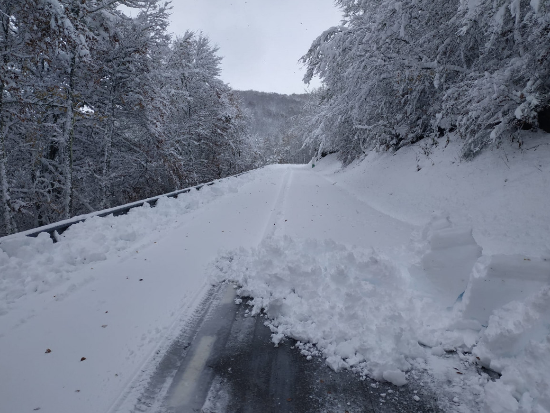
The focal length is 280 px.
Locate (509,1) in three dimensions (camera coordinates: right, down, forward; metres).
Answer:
(4.34, -3.79, 5.18)

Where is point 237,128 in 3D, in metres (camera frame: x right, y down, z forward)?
(-3.27, -6.73, 24.19)

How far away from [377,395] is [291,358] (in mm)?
828

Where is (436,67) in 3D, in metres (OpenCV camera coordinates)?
(5.06, -4.38, 8.81)

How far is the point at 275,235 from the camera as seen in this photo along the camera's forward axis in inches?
247

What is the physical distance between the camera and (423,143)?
11.1m

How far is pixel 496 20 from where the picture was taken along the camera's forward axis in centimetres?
519

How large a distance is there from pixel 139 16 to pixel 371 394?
15465 mm

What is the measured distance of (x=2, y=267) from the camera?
12.3 ft

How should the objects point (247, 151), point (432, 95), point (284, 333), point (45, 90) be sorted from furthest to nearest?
point (247, 151) > point (432, 95) > point (45, 90) > point (284, 333)

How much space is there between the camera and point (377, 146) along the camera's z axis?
44.9 feet

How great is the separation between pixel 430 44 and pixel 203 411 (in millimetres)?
11504

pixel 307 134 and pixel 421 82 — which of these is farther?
pixel 307 134

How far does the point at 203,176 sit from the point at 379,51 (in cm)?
1668

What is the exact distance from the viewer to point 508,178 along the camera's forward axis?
6.56 m

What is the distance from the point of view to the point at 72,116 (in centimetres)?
1009

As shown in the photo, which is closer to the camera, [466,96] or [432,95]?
[466,96]

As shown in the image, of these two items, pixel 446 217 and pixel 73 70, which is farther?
pixel 73 70

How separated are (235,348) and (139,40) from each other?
43.7ft

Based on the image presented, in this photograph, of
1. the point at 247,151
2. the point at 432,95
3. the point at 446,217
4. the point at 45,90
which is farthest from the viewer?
the point at 247,151

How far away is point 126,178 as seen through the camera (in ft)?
48.2

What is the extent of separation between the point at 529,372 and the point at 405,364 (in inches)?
35.8

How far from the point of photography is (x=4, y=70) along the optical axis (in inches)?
285
